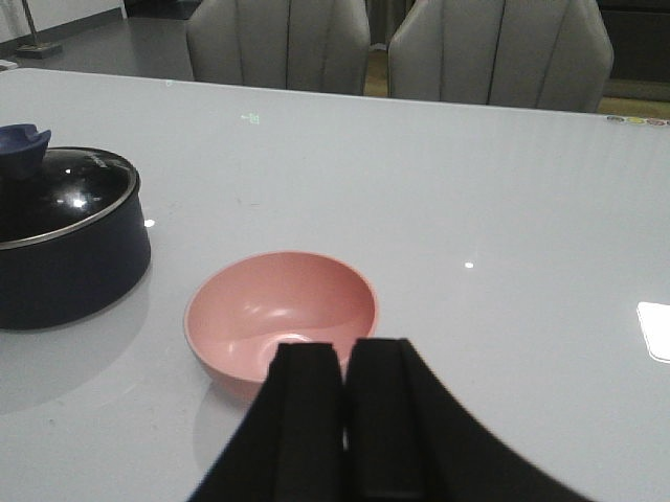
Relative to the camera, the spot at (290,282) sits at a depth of 41.6 cm.
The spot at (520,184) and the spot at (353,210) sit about 21.4 cm from each other.
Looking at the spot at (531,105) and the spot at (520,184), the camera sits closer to the spot at (520,184).
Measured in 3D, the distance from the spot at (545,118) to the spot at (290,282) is 57.6 cm.
